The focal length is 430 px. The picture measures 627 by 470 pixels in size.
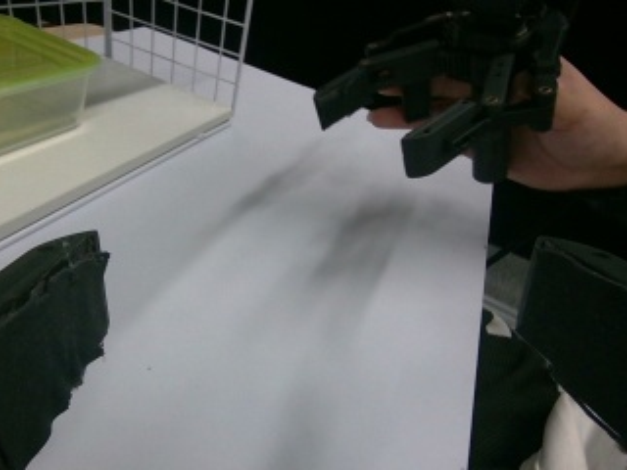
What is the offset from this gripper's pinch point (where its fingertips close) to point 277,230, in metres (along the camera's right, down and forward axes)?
(-0.024, -0.011, 0.181)

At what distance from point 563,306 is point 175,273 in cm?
19.7

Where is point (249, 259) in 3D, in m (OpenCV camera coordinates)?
(-0.040, 0.015, 0.262)

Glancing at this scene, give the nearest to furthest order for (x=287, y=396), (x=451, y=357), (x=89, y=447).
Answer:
(x=89, y=447)
(x=287, y=396)
(x=451, y=357)

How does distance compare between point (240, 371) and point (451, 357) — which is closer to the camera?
point (240, 371)

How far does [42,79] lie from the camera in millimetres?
241

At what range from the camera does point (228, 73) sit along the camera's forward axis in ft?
1.673

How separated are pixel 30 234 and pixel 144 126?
139 mm

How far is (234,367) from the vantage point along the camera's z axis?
0.200 m

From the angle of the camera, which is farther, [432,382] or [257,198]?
[257,198]

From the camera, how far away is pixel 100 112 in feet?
1.080

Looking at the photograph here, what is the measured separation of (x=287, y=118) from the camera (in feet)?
1.498

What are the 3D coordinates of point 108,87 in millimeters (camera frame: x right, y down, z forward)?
(-188, -136, 372)

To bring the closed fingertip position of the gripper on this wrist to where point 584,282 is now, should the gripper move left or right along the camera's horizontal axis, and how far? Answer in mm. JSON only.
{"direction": "right", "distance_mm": 49}

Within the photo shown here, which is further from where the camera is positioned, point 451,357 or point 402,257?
point 402,257

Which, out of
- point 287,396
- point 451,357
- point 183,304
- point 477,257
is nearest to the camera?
point 287,396

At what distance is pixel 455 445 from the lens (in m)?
0.202

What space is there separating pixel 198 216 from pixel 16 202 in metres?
0.107

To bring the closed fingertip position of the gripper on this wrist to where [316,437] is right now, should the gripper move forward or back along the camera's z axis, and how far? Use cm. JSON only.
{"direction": "forward", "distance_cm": 7.1}

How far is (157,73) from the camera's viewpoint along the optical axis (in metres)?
0.448

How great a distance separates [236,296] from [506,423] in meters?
0.162

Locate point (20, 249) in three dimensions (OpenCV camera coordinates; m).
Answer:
(-0.160, 0.008, 0.217)

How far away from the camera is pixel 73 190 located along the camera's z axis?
0.247 metres

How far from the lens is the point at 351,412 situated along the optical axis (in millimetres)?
200

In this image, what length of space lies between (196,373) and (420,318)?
13.9 cm

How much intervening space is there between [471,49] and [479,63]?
11 mm

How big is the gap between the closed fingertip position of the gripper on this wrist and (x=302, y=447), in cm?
10.6
